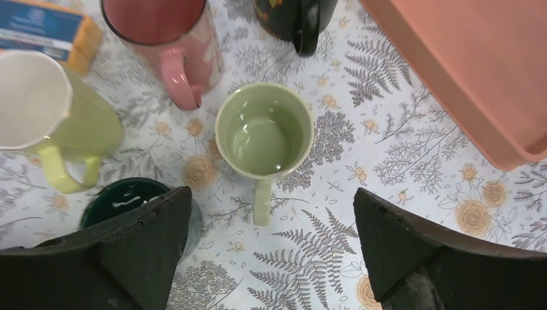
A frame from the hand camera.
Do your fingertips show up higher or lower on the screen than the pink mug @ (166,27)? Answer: In the image, the fingertips appear lower than the pink mug @ (166,27).
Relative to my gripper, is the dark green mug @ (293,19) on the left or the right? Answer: Going by the photo, right.
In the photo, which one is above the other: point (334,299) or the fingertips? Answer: The fingertips appear above point (334,299) in the photo.
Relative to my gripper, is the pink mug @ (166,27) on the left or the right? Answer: Going by the photo, left.
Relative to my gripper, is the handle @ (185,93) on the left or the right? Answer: Going by the photo, left.
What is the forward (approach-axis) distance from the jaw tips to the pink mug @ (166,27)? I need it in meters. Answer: 0.187 m or so.
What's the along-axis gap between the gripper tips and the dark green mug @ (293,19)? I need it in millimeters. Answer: Approximately 232 mm.
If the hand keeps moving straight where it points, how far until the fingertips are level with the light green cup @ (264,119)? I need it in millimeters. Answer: Estimated 162 mm.
